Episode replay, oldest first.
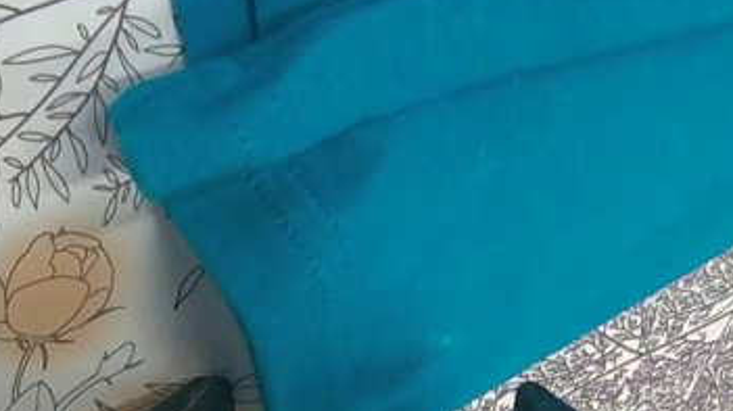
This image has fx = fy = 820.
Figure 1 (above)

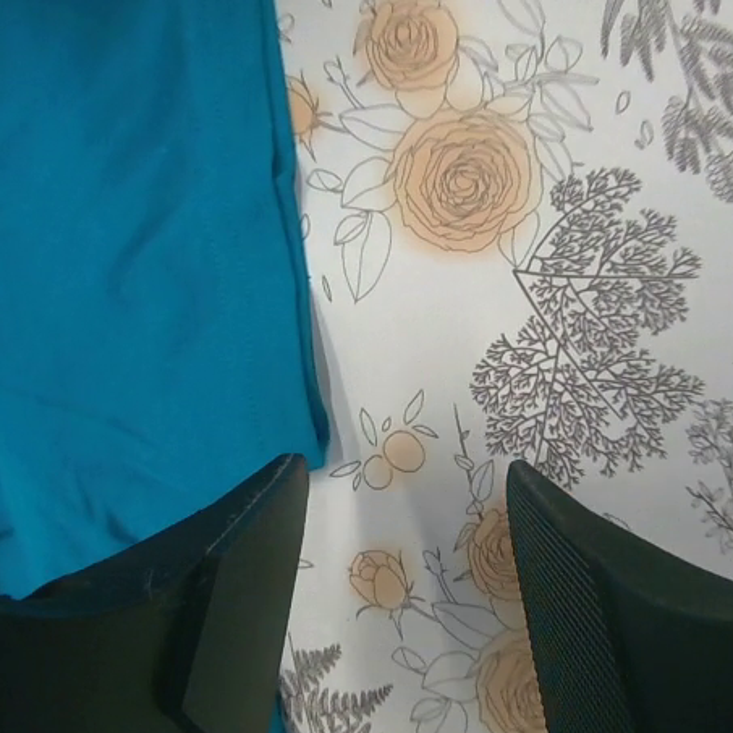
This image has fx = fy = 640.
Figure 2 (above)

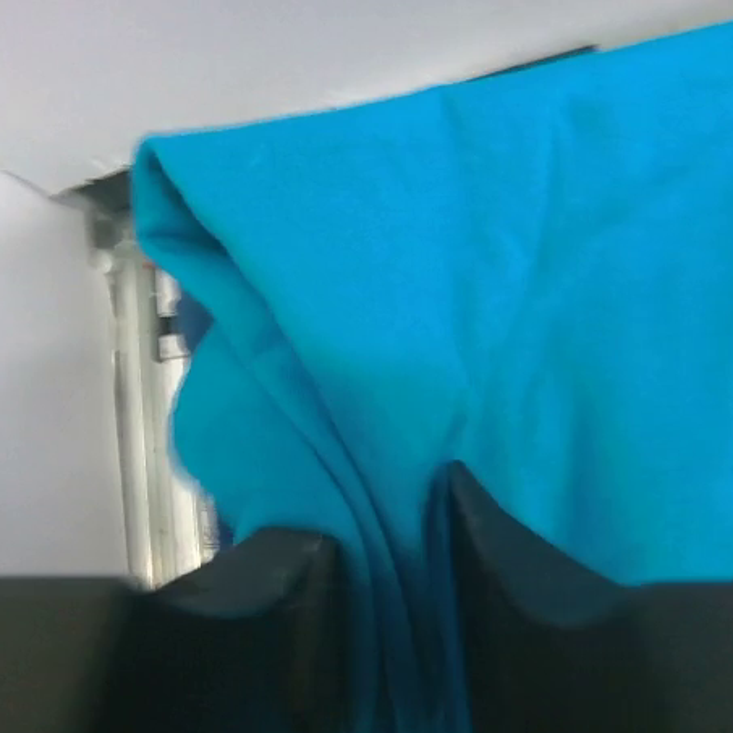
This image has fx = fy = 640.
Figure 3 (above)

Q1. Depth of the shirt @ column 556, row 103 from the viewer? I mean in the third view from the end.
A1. about 160 mm

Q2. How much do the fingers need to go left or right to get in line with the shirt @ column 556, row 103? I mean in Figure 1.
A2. right: 37 mm

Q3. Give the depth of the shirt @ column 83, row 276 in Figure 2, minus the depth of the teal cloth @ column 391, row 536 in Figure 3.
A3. 77 mm

